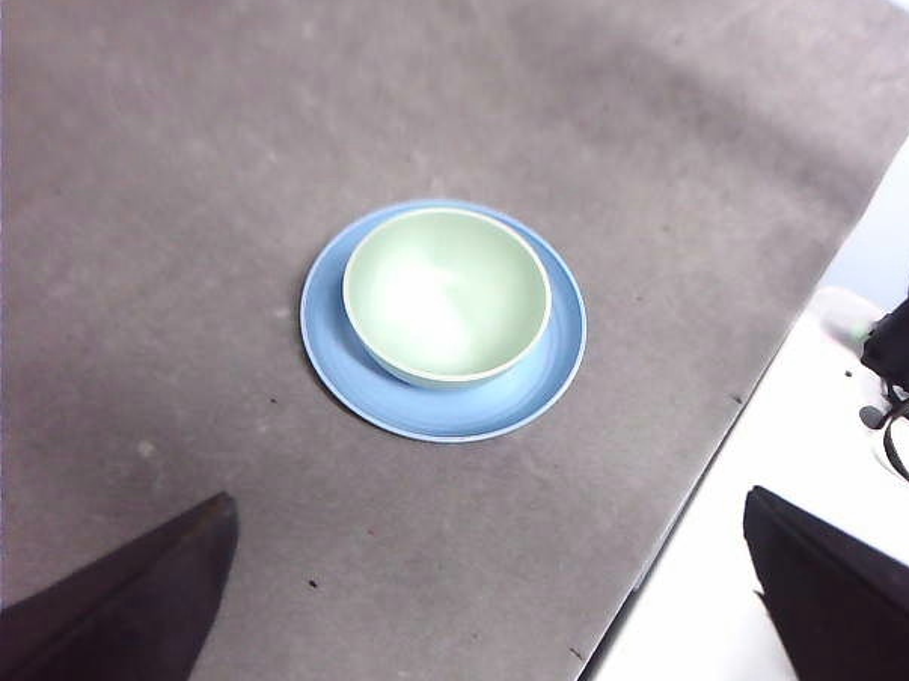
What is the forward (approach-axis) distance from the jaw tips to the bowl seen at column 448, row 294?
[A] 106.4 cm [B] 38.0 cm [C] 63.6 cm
B

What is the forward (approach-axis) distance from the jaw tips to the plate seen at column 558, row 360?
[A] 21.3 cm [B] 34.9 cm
B

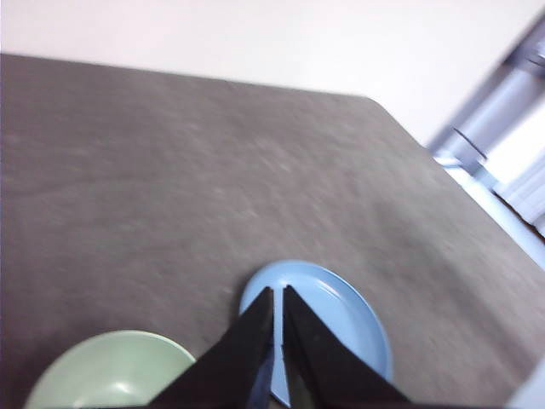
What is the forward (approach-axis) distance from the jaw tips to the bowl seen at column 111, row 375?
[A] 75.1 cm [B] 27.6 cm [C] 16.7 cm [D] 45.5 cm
C

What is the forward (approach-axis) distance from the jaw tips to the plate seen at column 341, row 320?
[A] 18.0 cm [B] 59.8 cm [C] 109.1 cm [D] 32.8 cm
D

